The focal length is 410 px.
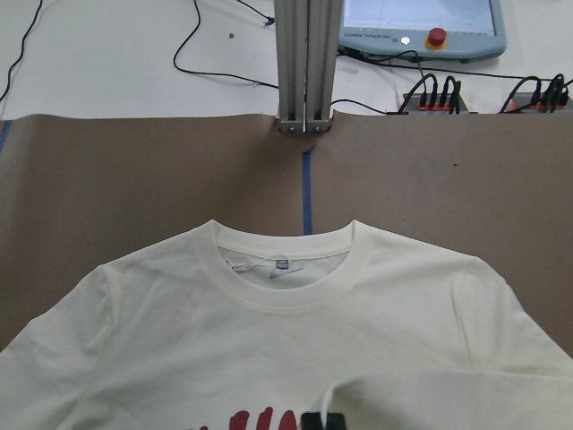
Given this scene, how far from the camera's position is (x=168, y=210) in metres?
0.496

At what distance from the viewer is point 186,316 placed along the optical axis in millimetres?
438

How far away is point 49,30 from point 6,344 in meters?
0.615

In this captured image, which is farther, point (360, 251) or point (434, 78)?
point (434, 78)

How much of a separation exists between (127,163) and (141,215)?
0.079 meters

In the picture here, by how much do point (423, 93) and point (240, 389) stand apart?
1.629 feet

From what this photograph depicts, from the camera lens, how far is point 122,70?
2.402 ft

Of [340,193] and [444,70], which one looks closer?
[340,193]

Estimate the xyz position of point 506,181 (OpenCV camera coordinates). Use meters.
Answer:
(0.266, -0.039, 0.504)

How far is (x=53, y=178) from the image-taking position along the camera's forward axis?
1.699ft

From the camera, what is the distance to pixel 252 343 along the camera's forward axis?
0.425 m

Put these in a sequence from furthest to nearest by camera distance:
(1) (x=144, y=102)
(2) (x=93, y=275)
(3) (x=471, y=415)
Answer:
(1) (x=144, y=102), (2) (x=93, y=275), (3) (x=471, y=415)

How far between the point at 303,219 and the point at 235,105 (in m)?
0.301

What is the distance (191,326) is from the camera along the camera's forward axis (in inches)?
17.08

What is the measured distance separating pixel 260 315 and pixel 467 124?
362 mm

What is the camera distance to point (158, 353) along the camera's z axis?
1.386 feet

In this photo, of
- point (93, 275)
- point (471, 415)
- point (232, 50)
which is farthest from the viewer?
point (232, 50)

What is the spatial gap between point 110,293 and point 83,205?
121mm

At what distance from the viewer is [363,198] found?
0.497 m

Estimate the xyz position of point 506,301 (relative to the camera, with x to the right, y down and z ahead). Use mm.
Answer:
(232, 93, 438)

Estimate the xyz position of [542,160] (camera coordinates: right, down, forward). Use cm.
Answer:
(31.7, -6.6, 51.5)

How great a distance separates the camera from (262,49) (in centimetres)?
75.1
